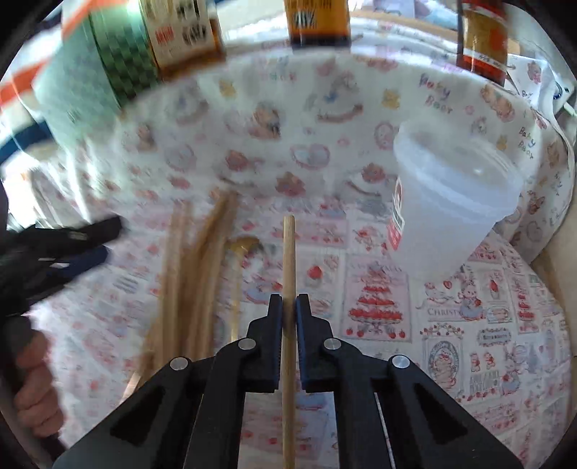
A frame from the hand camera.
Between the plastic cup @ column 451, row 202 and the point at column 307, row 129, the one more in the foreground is the plastic cup @ column 451, row 202.
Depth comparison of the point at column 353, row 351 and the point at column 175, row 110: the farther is the point at column 175, row 110.
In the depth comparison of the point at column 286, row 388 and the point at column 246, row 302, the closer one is the point at column 286, row 388.
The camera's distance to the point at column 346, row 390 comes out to 5.4 centimeters.
